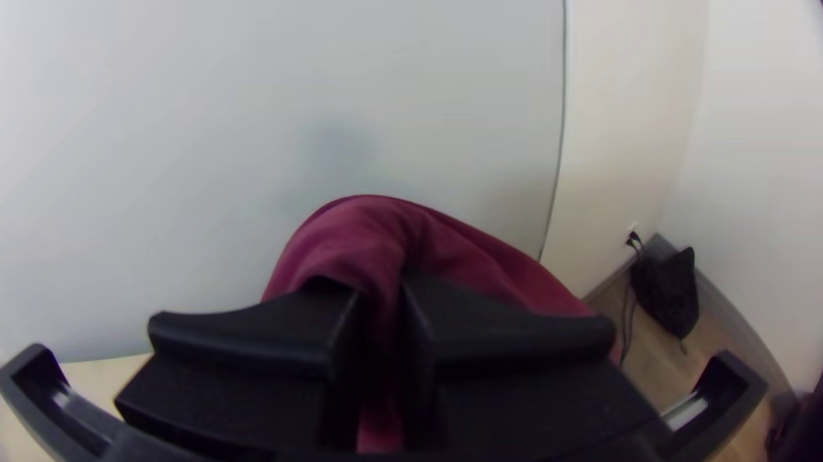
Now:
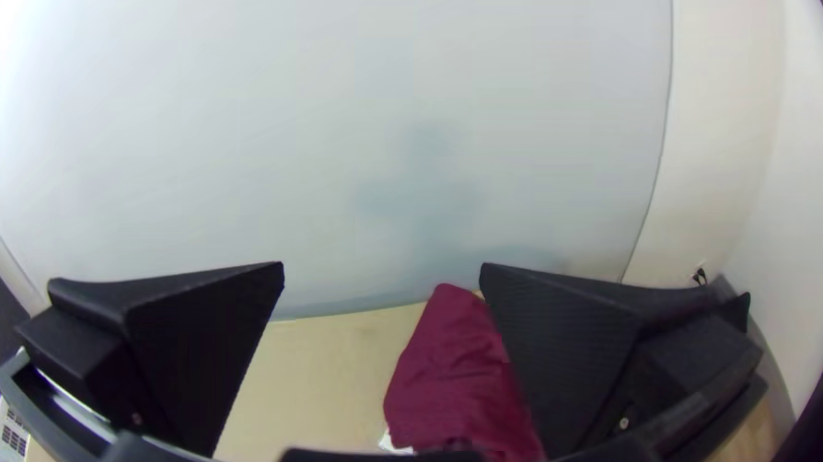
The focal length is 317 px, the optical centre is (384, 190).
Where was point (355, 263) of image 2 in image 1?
[208, 287]
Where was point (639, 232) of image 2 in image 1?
[550, 207]
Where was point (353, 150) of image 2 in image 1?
[166, 161]
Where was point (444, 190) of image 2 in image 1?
[277, 192]
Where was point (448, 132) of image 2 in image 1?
[265, 122]
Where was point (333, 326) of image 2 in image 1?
hidden
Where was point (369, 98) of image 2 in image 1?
[170, 97]
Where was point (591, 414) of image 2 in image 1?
on the gripper
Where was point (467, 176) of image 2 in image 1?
[301, 172]
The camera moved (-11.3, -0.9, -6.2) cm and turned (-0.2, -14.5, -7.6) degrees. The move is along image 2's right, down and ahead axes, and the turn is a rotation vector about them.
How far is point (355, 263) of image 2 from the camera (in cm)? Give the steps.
Same point in image 1: (208, 287)
Lens distortion: too large to triangulate
Estimated depth ≈ 48.9 cm
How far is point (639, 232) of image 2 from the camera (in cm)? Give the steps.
Same point in image 1: (550, 207)
Lens distortion: too large to triangulate
Estimated depth ≈ 53.0 cm
